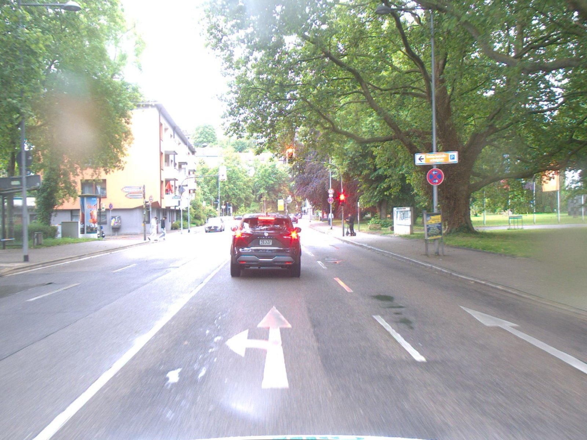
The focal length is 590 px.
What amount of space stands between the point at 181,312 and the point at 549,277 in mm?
8956

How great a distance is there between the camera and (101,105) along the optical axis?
3214 centimetres

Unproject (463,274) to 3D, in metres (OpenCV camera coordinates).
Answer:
(4.44, 1.37, 15.57)

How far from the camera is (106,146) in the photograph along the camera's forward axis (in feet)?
97.9

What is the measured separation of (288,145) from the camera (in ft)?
131

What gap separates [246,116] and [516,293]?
92.8ft

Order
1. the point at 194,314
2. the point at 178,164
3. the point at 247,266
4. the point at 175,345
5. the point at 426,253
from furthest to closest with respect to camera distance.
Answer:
the point at 178,164 > the point at 426,253 > the point at 247,266 > the point at 194,314 > the point at 175,345

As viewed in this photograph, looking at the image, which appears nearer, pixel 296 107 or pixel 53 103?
pixel 53 103

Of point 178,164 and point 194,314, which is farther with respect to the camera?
point 178,164

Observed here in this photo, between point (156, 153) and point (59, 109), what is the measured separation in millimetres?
27791

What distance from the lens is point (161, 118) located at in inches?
2332

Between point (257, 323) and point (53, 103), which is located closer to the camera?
point (257, 323)

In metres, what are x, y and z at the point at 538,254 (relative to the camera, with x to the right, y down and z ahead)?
(7.63, 1.02, 18.57)

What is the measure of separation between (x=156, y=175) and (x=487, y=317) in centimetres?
4966

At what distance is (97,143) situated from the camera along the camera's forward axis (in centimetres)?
3000

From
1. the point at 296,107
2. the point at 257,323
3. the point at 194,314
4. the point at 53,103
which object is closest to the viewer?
the point at 257,323

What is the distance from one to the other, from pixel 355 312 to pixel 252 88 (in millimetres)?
23837

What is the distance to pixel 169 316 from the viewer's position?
359 inches

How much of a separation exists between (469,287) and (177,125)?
195 ft

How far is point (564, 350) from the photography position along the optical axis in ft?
23.0

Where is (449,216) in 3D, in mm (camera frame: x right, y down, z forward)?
(8665, -195, 32887)

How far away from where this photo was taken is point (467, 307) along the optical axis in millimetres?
10256

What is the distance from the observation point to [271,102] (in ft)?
108
